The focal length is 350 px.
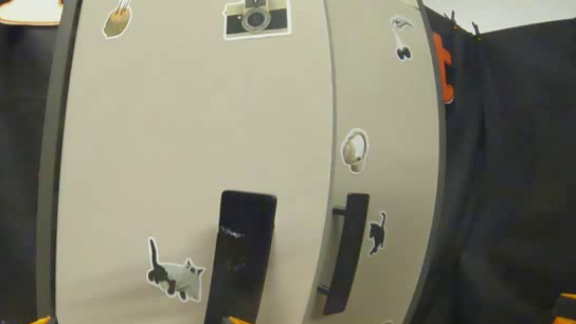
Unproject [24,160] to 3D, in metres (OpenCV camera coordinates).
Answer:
(-0.501, -0.009, 0.509)

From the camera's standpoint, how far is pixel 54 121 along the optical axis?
0.264 meters

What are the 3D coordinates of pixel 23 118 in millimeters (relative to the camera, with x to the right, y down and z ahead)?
(-501, -109, 505)

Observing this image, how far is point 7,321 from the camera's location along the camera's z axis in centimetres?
46.1

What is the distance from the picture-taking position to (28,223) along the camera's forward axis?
0.511m

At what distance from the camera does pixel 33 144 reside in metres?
0.519

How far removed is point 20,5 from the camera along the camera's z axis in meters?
0.473

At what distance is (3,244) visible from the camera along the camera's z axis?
474 millimetres

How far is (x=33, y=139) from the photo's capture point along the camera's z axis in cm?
51.9

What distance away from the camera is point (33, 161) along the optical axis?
520 mm

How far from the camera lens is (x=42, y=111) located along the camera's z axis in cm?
52.7

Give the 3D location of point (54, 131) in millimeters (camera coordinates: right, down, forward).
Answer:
(-217, -36, 264)
